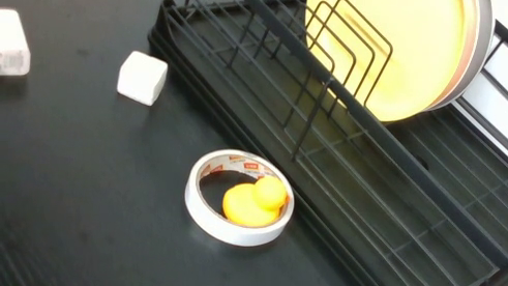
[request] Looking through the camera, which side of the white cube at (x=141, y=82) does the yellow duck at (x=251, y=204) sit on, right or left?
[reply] right
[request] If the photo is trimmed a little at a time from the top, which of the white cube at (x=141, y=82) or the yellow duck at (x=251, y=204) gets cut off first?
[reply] the white cube
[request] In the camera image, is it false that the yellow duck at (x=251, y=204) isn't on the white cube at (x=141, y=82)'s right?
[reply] yes
